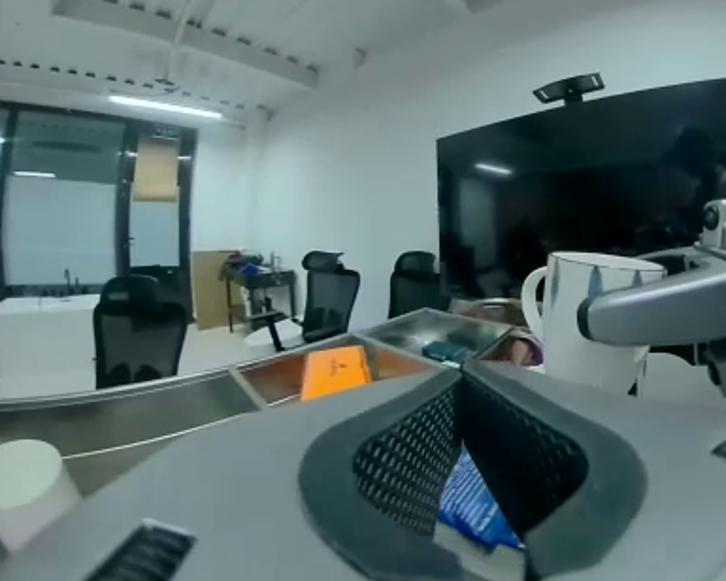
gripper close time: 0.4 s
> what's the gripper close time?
0.4 s
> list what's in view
office chairs, big dark screen, white mug, orange box, blue packet, side table, glass door
> Give the depth of the point near 566,340 relative to the camera. (in m) Return JSON.
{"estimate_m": 0.12}
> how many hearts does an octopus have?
An octopus has three hearts.
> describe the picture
A wide-angle view over gripper jaws shows a work surface with compartments and a white mug, in a white-walled office with black chairs and a large dark screen.
